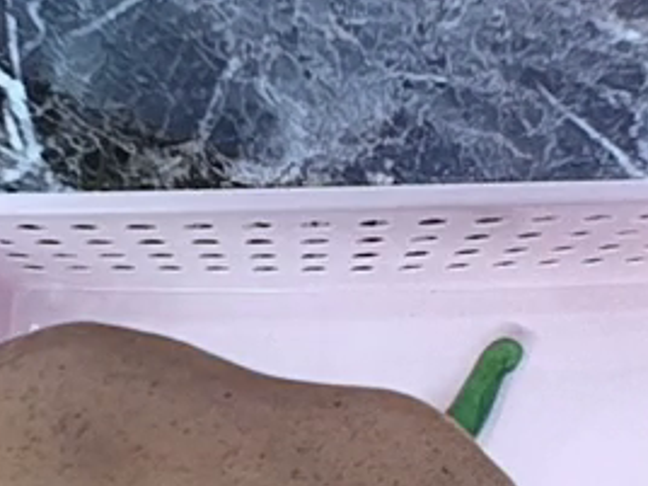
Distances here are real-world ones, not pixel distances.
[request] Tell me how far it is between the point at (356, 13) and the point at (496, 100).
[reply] 6.0 cm.
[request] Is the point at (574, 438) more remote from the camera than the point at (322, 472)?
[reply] Yes.
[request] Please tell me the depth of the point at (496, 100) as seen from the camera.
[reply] 29.2 cm.
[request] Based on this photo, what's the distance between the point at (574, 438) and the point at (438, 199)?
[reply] 11.6 cm.
